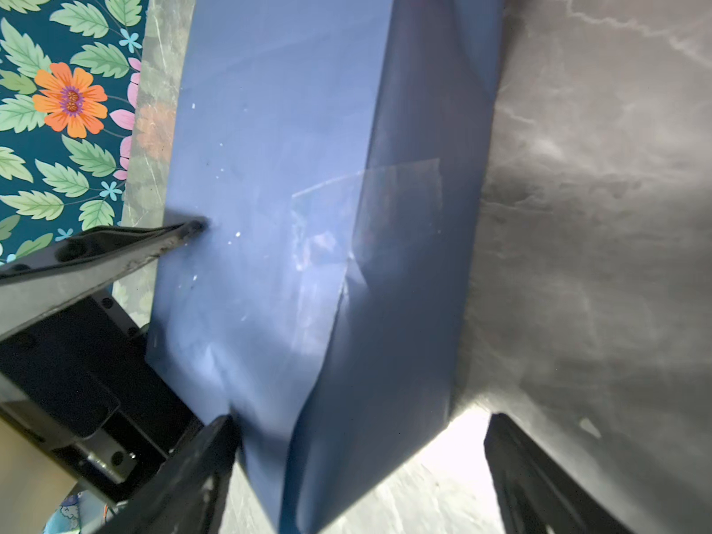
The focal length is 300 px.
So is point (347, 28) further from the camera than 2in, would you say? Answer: yes
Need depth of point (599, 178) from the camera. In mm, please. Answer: 99mm
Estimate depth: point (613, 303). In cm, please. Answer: 9.6cm
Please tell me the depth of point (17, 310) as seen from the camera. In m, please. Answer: 0.109m
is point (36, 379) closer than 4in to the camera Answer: no
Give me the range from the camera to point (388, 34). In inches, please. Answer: 2.6in
